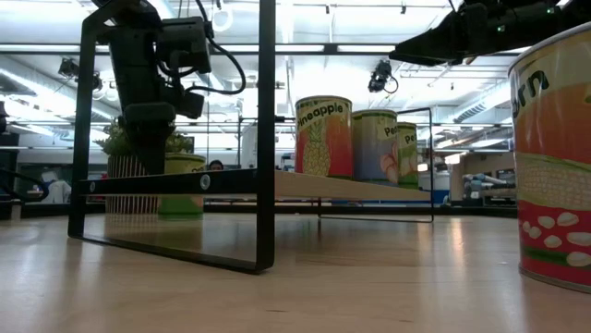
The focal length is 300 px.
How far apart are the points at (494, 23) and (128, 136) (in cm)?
49.6
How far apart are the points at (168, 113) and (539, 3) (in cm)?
49.6
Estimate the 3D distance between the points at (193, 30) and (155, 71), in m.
0.078
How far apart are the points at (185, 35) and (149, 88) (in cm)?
8.7
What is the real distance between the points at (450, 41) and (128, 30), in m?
0.420
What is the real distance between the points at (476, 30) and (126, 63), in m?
0.438
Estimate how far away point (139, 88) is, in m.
0.405
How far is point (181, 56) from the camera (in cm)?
41.9
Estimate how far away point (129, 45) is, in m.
0.400
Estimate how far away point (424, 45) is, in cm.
40.2
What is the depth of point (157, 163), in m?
0.404
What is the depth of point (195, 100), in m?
0.444
